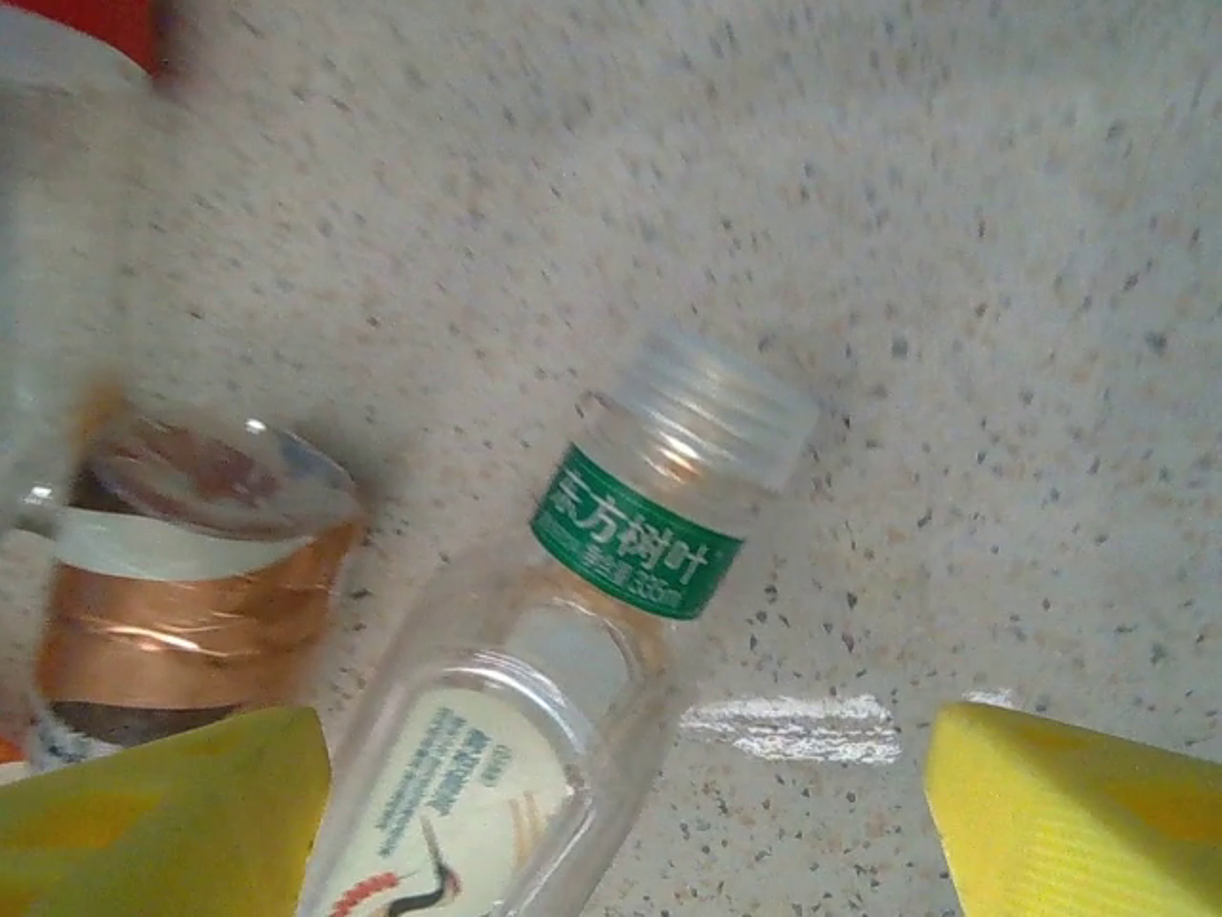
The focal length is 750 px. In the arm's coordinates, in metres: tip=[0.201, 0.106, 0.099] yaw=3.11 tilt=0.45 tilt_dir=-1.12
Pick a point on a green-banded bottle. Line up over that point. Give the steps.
Green-banded bottle: pixel (611, 575)
Spot straight below the gripper: (678, 637)
Gap right in the picture: about -0.010 m
Gap up in the picture: about 0.013 m
Picture right, in the arm's axes = (cos(yaw), sin(yaw)) = (cos(3.11), sin(3.11)) = (-1.000, 0.032)
Picture up, in the arm's axes = (-sin(yaw), cos(yaw)) = (-0.032, -1.000)
Move = gap right * picture right + gap up * picture up = -0.010 * (-1.000, 0.032) + 0.013 * (-0.032, -1.000) = (0.010, -0.013) m
Goal = tip + move = (0.201, 0.106) + (0.010, -0.013) = (0.211, 0.093) m
Length of the move = sqrt(0.010^2 + (-0.013)^2) = 0.016 m
Lined up to begin with (within 0.02 m)? 0.016 < 0.02, so yes
